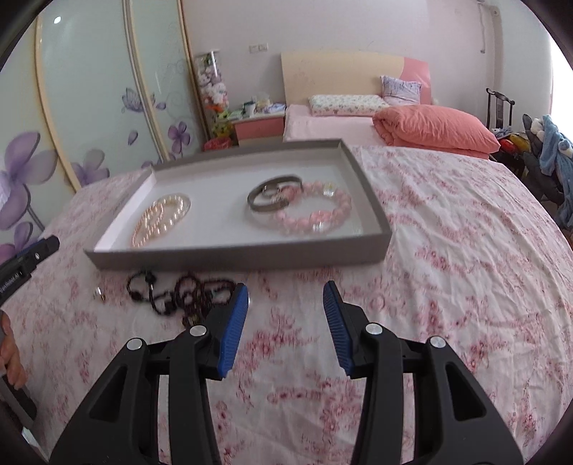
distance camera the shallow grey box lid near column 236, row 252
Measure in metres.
Approximately 0.163 metres.
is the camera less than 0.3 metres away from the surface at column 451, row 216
Yes.
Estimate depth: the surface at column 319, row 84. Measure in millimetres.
Approximately 1672 millimetres.
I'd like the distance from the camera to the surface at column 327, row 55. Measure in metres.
Approximately 1.488 metres.
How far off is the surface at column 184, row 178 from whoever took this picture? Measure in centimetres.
Approximately 32.5 centimetres.
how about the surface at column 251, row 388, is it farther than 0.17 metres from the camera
No.
